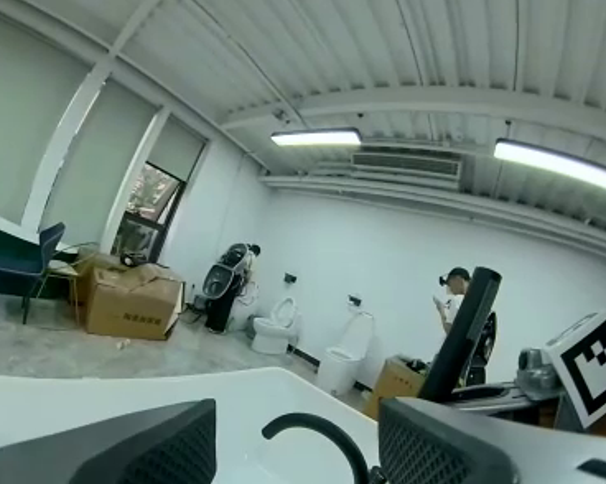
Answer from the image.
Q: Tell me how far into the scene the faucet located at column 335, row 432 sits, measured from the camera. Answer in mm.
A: 295 millimeters from the camera.
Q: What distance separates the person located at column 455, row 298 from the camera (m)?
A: 1.819 meters from the camera.
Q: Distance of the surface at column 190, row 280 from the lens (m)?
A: The depth is 3.577 meters.
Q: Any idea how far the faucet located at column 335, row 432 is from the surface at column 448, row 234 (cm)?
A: Approximately 320.1 centimeters.
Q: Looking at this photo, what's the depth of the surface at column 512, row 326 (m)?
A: The depth is 2.177 meters.
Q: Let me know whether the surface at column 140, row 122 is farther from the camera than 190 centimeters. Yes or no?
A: yes
